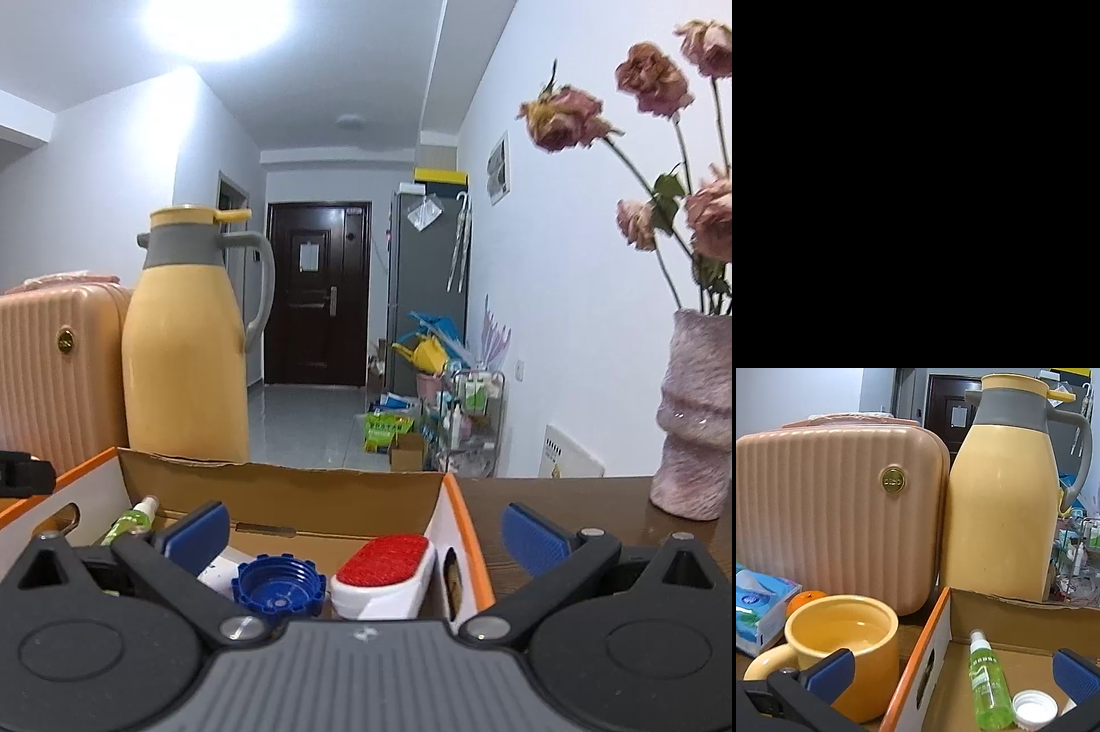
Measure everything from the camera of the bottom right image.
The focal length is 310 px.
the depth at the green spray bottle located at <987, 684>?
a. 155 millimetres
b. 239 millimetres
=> b. 239 millimetres
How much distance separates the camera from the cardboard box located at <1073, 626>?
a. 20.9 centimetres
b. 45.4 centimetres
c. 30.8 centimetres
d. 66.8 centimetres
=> c. 30.8 centimetres
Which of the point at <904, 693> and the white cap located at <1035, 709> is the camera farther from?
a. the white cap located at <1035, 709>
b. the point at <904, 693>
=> a. the white cap located at <1035, 709>
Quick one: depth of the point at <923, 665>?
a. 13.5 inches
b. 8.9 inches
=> b. 8.9 inches
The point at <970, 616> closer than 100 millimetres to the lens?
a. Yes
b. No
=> b. No
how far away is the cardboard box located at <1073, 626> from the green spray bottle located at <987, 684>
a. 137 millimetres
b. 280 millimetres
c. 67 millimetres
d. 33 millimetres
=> a. 137 millimetres
